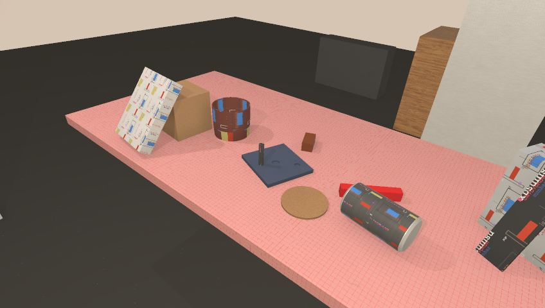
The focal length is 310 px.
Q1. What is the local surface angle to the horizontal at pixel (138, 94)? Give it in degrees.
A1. 53

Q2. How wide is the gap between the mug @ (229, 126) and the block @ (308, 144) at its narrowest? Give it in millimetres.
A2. 145

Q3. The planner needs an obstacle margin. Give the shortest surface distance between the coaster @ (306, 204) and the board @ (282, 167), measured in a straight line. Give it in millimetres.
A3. 25

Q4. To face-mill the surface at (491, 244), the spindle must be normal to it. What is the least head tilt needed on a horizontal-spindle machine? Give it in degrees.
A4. 21

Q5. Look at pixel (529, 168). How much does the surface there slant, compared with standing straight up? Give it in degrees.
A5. 0

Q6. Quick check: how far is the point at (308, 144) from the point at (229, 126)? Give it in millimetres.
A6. 197

